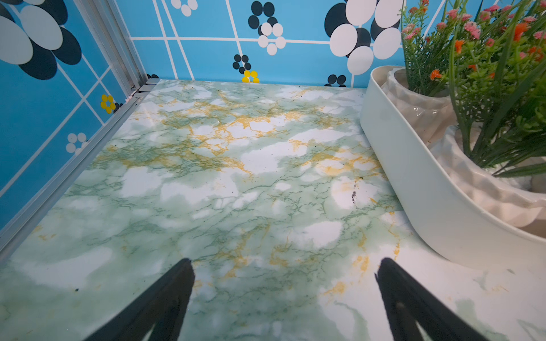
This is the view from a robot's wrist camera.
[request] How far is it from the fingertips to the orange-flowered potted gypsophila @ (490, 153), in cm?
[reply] The Euclidean distance from the gripper fingertips to the orange-flowered potted gypsophila @ (490, 153) is 19.6 cm.
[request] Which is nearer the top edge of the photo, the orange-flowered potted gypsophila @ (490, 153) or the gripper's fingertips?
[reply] The orange-flowered potted gypsophila @ (490, 153) is closer to the top edge than the gripper's fingertips.
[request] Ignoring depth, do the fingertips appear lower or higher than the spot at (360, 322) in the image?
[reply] In the image, the fingertips appear higher than the spot at (360, 322).
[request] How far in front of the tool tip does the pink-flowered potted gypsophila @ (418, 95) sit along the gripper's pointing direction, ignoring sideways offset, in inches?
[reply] In the gripper's forward direction, the gap from the tips to the pink-flowered potted gypsophila @ (418, 95) measures 6.6 in.
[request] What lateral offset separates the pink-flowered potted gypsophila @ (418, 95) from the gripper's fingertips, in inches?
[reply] Taken left-right from the claw, the pink-flowered potted gypsophila @ (418, 95) is located 6.2 in to the right.
